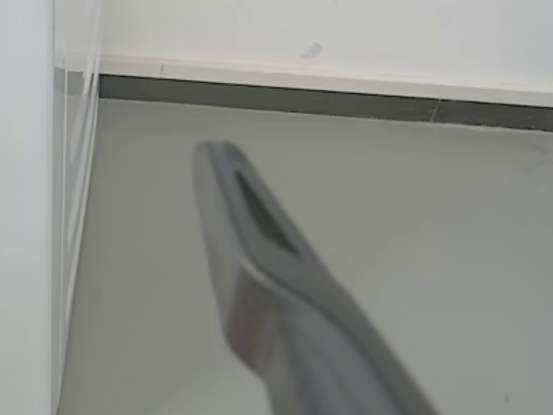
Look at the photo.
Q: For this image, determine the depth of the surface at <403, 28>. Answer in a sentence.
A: It's roughly 40.2 in from the lens.
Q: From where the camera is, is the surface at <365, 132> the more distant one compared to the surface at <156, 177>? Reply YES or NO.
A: YES
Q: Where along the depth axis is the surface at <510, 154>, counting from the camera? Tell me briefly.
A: Estimated at 43.6 in.
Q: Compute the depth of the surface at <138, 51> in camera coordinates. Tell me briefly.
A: 39.3 in from the camera.
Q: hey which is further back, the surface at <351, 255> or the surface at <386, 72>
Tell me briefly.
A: Farther: the surface at <386, 72>
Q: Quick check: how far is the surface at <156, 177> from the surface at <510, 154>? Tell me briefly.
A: Close to 19.7 in.
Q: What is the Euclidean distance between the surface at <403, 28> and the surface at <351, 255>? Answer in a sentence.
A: It's about 13.2 in.
